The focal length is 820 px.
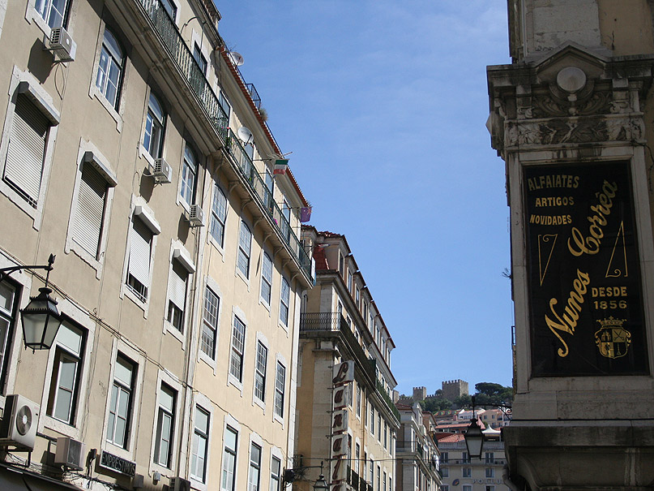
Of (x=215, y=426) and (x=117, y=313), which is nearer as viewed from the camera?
(x=117, y=313)

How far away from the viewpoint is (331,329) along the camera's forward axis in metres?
38.4

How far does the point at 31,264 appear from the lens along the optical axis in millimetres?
13628

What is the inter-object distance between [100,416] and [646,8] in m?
12.5

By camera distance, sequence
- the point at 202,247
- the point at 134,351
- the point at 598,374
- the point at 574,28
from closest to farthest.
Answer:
the point at 598,374
the point at 574,28
the point at 134,351
the point at 202,247

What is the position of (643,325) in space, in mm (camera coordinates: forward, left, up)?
(12149, -4733, -1187)

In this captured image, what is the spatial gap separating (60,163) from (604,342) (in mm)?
9715

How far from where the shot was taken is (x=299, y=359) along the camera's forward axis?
124ft

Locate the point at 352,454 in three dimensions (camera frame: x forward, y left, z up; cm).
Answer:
(4055, -129, -1035)

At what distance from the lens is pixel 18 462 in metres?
12.8

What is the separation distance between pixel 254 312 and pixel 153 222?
7.88 meters

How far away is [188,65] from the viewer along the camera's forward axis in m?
20.9

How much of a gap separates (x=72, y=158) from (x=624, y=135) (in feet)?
31.9

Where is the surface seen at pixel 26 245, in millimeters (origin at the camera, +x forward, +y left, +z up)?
(13503, 4955, 0)

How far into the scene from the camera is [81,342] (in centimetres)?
1529

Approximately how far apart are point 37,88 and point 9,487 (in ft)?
21.4

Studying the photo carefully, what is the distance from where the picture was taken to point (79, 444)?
1436 centimetres

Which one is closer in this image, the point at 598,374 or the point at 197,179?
the point at 598,374

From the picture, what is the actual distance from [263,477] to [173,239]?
369 inches

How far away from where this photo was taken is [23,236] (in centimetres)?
1343

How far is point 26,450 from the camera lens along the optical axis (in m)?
12.8

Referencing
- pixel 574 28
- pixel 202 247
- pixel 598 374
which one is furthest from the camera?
pixel 202 247

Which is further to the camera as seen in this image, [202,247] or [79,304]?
[202,247]
